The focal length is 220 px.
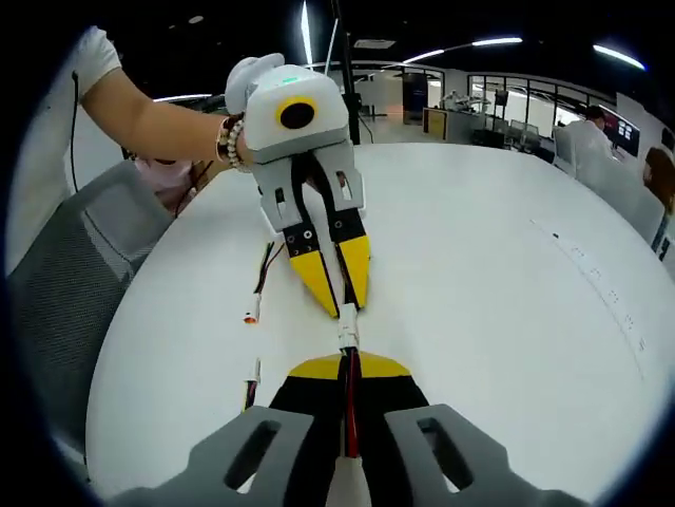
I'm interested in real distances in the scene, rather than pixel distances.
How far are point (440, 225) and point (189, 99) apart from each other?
6.33 m

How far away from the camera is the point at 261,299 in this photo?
171 mm

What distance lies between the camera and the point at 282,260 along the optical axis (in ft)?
0.68

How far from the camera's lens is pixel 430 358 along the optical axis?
122mm

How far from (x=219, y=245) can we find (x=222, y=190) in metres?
0.23

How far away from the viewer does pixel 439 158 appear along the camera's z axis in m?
0.45

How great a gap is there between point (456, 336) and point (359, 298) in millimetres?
73

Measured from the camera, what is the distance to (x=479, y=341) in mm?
125

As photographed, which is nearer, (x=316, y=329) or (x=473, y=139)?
(x=316, y=329)

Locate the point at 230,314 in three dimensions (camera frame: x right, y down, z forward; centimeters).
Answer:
(-9.4, 4.7, 16.0)

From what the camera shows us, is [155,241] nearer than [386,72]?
Yes

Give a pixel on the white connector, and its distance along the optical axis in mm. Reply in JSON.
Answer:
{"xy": [346, 336], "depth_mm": 132}

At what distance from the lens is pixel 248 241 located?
238 millimetres

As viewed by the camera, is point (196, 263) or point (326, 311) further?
point (196, 263)

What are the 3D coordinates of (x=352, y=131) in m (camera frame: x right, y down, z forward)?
(0.023, -0.437, 0.688)

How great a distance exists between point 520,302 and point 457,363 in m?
0.09

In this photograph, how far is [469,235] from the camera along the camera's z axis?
21.7cm

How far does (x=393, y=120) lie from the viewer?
5.03 metres
